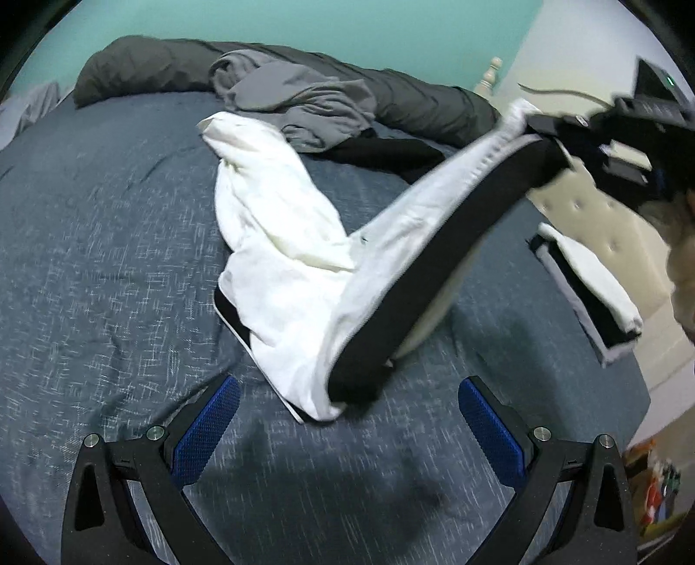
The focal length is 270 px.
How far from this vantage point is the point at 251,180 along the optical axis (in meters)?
0.298

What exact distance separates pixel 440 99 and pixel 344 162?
0.656 meters

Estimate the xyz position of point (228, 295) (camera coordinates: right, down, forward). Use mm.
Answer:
(-98, -2, 205)

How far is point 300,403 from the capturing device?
0.170 m

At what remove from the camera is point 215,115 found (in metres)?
0.342

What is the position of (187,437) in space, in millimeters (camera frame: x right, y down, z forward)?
(-49, 43, 62)

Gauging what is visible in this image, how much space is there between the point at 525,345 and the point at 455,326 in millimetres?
128

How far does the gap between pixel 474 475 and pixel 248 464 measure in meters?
0.183

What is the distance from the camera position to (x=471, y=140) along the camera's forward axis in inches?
32.43

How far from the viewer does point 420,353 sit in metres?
0.249

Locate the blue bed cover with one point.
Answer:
(109, 261)

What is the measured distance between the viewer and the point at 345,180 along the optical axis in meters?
0.427

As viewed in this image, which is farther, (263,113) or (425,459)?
(263,113)

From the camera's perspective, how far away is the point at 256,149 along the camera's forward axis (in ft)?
1.109

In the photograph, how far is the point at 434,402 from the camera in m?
0.215

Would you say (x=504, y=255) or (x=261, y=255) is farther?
(x=504, y=255)

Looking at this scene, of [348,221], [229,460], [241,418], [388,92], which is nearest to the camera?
[229,460]

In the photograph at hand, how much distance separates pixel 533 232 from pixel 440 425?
0.659 m
